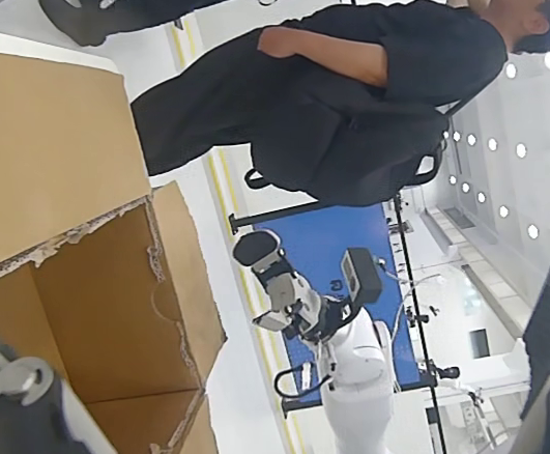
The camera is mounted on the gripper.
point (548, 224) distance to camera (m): 5.759
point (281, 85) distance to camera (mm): 1295
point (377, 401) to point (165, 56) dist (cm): 263.0
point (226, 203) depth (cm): 338.6
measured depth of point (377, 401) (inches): 28.0
